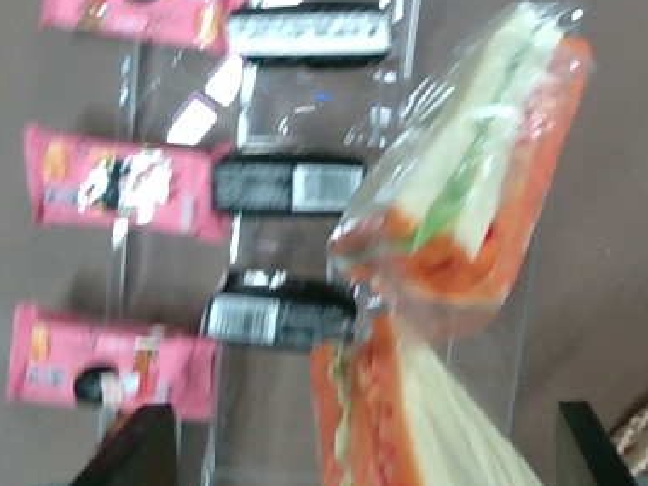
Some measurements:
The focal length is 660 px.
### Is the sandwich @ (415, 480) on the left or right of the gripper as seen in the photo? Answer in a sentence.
Horizontally, the sandwich @ (415, 480) is offset from the gripper to the right.

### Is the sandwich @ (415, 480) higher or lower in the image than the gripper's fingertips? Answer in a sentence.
The sandwich @ (415, 480) is lower in the image.

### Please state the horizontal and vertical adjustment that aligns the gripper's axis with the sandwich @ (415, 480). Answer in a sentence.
Move the gripper 1.0 cm to the right and 6.2 cm down.

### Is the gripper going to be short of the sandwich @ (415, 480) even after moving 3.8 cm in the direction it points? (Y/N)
Y

